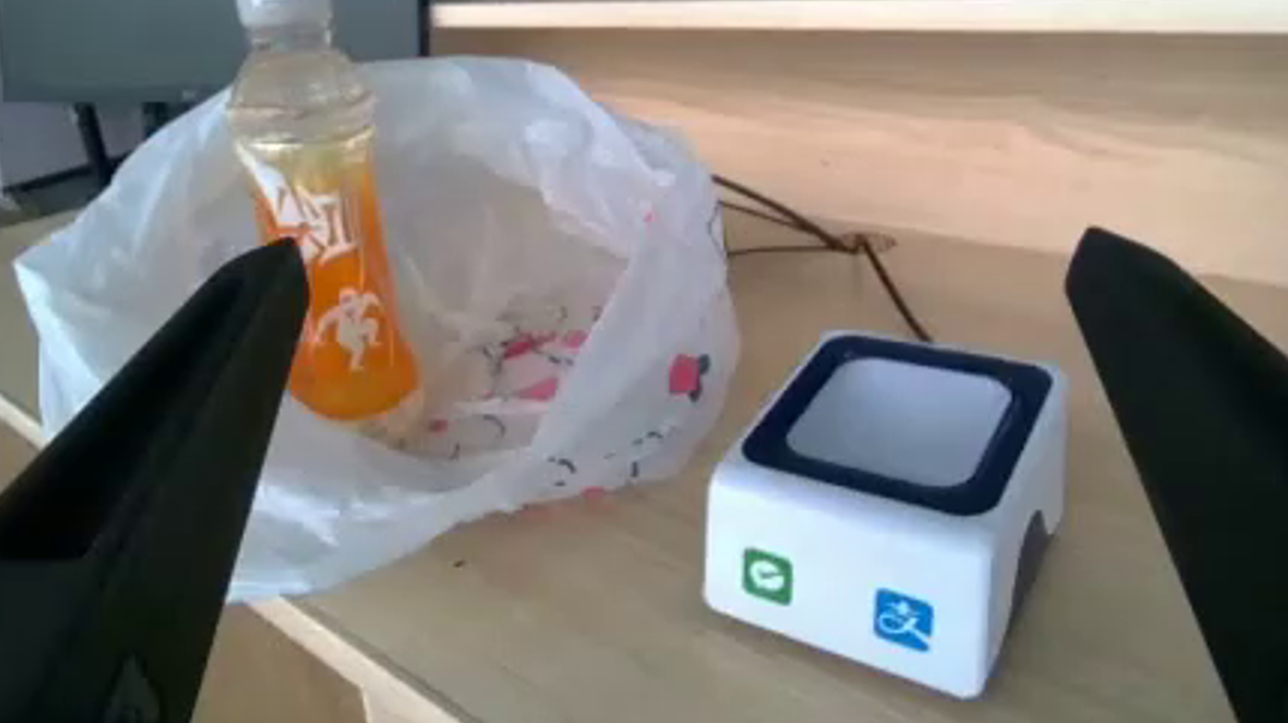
Operator: The bag seen at 550,214 stays put; to reach it, must the white box seen at 884,490 move farther from the camera or closer to it?
Robot: Farther
Operator: To reach the white box seen at 884,490, does the bottle need to go left or right, judging by the image?
Robot: Right
Operator: With the bottle as reference, answer right or left: where is the bag seen at 550,214 in the image?
Robot: Right
